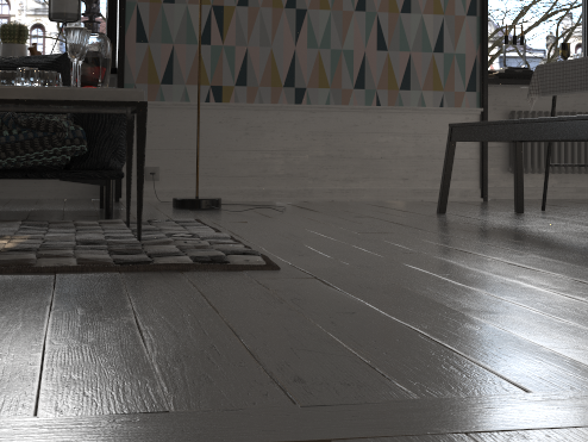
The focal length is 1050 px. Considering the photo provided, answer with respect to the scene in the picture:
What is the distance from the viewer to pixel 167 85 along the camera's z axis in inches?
249

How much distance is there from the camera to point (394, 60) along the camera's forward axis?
660 centimetres

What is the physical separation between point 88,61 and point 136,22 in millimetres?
2501

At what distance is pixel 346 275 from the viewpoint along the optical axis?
267 centimetres

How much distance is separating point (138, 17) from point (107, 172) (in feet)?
6.27

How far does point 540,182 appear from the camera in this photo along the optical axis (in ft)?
23.5

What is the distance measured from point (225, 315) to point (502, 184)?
17.4 feet

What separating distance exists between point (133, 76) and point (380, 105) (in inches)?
60.8

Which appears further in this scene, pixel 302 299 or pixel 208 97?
pixel 208 97

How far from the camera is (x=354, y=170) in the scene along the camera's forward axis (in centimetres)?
659

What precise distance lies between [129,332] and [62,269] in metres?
0.91

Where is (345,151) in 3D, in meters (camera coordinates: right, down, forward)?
(0.32, -0.43, 6.58)

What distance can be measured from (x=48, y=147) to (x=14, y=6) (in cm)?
3310

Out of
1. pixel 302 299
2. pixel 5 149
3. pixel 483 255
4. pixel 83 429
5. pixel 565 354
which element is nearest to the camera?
pixel 83 429

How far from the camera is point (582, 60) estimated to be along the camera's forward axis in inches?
199

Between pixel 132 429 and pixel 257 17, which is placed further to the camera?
pixel 257 17

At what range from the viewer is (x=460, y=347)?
1.72 m

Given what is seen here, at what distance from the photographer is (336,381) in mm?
1477

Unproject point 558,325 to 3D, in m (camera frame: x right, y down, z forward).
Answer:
(0.49, 0.19, 1.97)

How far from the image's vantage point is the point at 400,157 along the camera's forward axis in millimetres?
6649

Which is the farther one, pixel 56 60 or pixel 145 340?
pixel 56 60

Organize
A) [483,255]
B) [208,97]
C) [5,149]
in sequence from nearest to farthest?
[483,255] → [5,149] → [208,97]

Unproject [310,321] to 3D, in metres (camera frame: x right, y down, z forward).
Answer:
(0.03, 0.18, 1.99)
